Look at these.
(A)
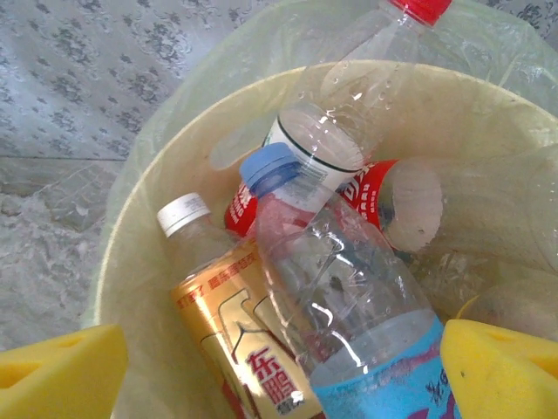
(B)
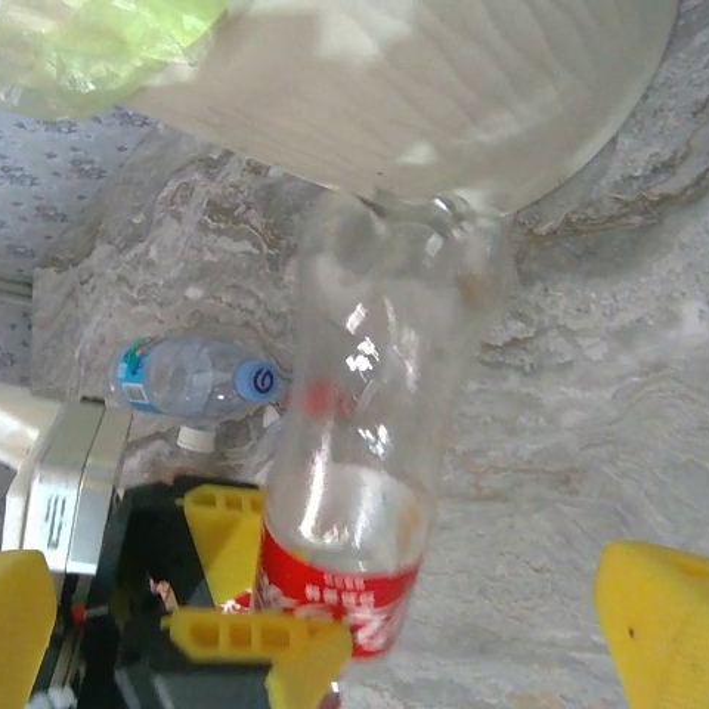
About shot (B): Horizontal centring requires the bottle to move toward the right.
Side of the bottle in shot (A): right.
